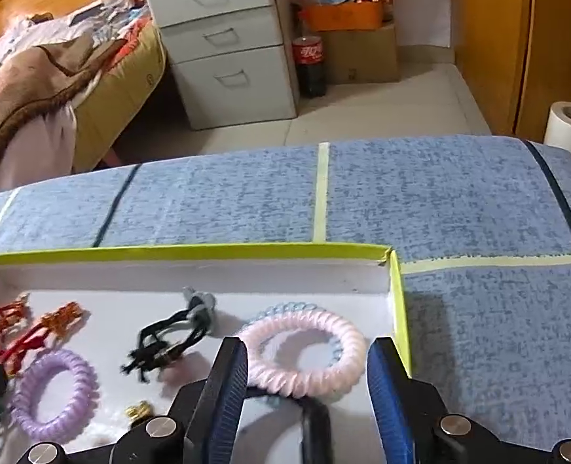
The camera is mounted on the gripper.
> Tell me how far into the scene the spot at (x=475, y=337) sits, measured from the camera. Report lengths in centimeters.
16.4 cm.
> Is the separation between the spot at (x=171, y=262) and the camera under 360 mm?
Yes.
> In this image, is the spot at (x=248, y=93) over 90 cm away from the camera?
Yes.
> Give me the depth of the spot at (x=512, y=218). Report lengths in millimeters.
208 mm.
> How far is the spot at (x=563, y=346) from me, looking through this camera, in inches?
5.9 in.
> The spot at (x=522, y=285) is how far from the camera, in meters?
0.177 m.
